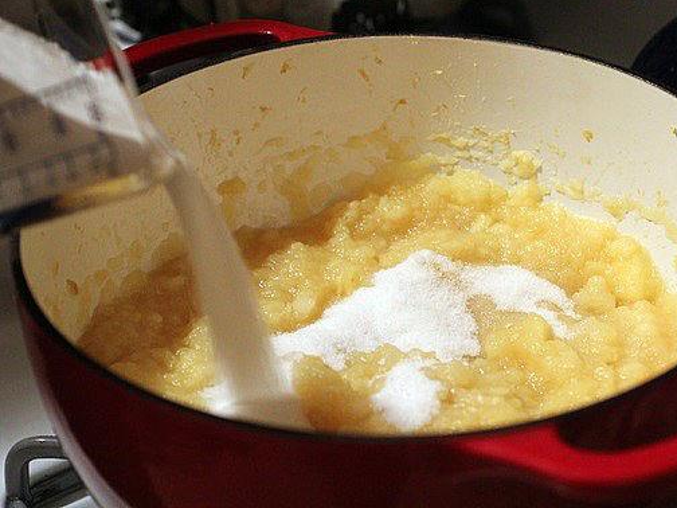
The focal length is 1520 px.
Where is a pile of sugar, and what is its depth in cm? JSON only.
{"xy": [421, 323], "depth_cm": 54.8}
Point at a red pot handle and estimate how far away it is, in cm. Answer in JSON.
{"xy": [212, 43], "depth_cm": 57.3}
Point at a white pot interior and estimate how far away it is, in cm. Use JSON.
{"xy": [425, 106], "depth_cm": 60.6}
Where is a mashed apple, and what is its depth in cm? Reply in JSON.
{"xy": [386, 239], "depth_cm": 59.9}
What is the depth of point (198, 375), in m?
0.52
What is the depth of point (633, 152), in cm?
57.6
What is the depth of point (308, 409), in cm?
49.1
